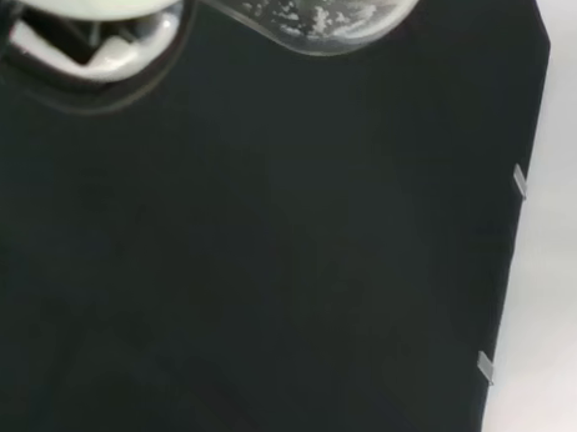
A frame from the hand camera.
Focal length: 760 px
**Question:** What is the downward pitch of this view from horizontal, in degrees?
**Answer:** 34

